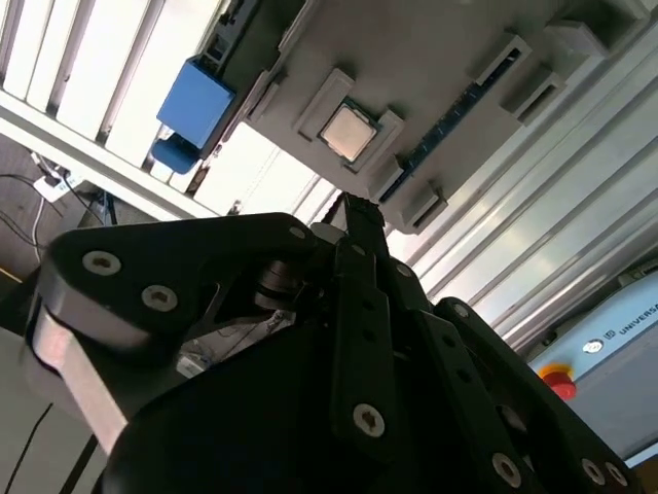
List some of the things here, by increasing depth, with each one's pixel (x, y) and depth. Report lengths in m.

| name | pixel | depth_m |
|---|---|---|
| blue plastic block | [195, 102] | 0.154 |
| red emergency stop button | [559, 382] | 0.383 |
| white power strip | [50, 193] | 1.246 |

